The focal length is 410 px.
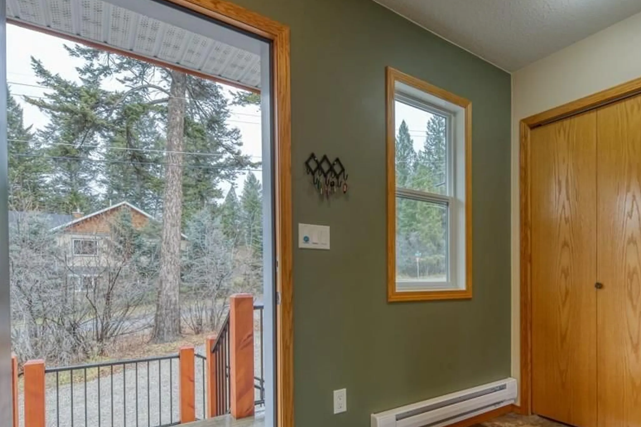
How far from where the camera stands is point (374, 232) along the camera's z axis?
2166 mm

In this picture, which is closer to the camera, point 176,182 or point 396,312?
point 396,312

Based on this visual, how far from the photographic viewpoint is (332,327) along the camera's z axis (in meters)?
2.01

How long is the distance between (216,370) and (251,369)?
12.2 inches

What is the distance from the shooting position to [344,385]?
6.51ft

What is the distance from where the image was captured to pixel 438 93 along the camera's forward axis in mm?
2518

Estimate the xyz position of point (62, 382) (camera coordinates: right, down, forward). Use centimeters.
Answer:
(-183, 129, 333)

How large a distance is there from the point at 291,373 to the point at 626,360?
188cm

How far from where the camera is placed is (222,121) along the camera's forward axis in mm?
3566

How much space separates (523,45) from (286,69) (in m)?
1.56

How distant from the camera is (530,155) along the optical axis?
2.66 m

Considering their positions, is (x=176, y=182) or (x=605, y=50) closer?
(x=605, y=50)

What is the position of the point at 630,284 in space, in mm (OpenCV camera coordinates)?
(1764, 395, 1948)

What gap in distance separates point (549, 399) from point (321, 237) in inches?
74.9

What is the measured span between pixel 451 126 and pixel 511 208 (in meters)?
0.72

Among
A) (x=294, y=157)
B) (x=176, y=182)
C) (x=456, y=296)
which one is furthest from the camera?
(x=176, y=182)

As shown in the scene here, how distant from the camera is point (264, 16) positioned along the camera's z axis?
6.68 feet

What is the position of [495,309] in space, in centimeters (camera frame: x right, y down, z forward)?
(123, 67, 256)

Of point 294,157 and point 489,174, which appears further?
point 489,174

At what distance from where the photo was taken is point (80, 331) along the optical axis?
323 cm

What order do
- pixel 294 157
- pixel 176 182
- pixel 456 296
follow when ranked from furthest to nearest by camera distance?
pixel 176 182 → pixel 456 296 → pixel 294 157

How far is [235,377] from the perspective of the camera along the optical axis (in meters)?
3.51

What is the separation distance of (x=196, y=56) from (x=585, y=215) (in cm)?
276
